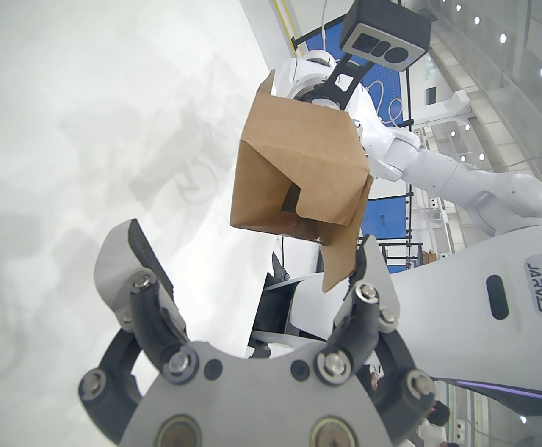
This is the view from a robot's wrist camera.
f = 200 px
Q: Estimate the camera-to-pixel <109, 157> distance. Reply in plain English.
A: Maybe 20.8 cm.
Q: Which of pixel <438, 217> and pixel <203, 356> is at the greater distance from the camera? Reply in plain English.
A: It would be pixel <438, 217>.
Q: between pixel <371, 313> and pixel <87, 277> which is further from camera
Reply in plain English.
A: Pixel <87, 277> is the farther one.
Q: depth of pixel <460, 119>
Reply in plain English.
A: The depth is 406.3 cm.
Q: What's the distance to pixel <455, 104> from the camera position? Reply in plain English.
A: Looks like 394.3 cm.
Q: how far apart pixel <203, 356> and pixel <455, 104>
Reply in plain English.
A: 628.7 cm
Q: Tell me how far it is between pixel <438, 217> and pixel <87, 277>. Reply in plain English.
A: 559.4 cm
